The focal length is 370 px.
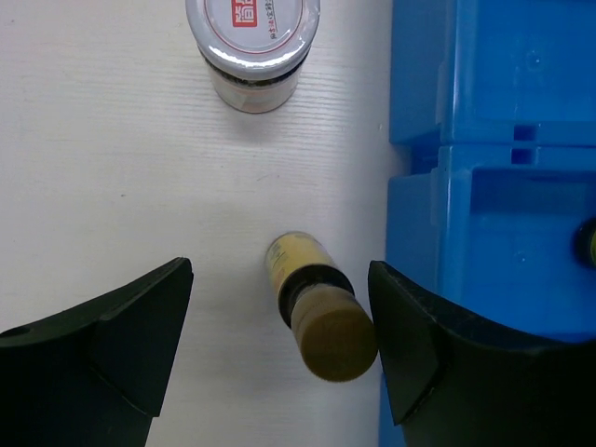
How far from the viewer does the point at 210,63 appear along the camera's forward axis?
18.2 cm

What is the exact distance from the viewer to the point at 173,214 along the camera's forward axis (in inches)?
10.40

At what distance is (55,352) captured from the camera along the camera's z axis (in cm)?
6.6

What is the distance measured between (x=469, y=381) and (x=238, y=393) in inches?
10.02

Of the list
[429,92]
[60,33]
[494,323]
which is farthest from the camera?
[60,33]

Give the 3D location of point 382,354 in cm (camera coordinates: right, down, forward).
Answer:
(3.1, 4.4, 12.5)

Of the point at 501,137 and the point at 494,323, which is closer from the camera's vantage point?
the point at 494,323

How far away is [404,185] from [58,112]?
9.48 inches

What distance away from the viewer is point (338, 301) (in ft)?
0.43

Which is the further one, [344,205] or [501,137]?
[344,205]

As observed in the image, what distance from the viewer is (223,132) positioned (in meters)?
0.26

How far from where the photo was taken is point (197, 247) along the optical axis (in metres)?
0.27

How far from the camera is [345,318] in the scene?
0.410ft

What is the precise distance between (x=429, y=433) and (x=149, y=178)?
0.774 feet

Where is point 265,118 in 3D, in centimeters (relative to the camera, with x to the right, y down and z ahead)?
(-1.8, -7.8, 26.3)

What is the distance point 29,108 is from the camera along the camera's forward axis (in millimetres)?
248

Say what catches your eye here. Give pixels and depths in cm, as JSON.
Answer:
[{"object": "short jar", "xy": [252, 51], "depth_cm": 16.7}, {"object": "slim dark yellow-labelled bottle", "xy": [317, 307], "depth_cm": 13.1}, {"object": "blue bin", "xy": [494, 186], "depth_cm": 28.0}]

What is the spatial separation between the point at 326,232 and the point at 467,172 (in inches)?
4.97
